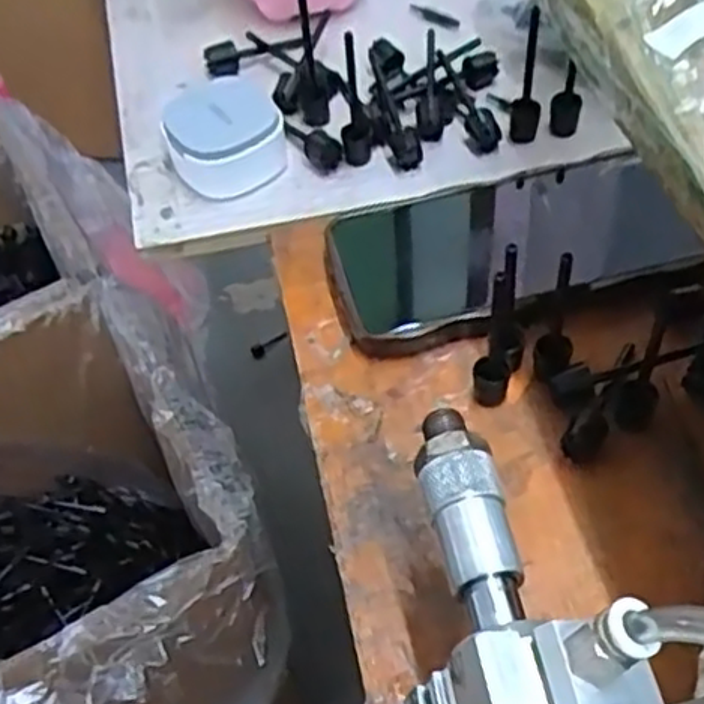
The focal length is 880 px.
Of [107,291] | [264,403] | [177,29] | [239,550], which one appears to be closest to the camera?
[177,29]

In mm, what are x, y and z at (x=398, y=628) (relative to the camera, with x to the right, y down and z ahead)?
(17, 100, 305)

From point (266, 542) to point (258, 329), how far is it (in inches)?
28.33

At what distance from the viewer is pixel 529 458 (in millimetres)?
345

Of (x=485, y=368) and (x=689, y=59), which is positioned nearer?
(x=689, y=59)

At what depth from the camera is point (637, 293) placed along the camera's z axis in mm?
381

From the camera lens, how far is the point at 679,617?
0.597 feet

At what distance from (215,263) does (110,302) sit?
0.603 meters

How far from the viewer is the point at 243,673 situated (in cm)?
64.5

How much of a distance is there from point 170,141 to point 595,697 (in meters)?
0.351

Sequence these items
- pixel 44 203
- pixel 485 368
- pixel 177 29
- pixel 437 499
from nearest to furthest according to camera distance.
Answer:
pixel 437 499 < pixel 485 368 < pixel 177 29 < pixel 44 203

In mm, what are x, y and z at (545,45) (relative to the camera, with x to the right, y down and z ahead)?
(100, -150, 487)

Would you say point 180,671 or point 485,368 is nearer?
point 485,368

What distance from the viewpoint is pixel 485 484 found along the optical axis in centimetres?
25.7

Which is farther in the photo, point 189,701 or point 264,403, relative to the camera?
point 264,403

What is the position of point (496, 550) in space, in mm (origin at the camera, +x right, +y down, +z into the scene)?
(41, 57, 243)

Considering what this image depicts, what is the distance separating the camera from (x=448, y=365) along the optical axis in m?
0.377

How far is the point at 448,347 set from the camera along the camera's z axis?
15.02 inches

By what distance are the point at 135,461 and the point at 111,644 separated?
1.097ft

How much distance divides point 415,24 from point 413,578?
0.336 metres

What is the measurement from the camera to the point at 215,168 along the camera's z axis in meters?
0.448

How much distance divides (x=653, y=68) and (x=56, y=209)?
755mm

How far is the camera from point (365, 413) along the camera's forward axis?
367mm
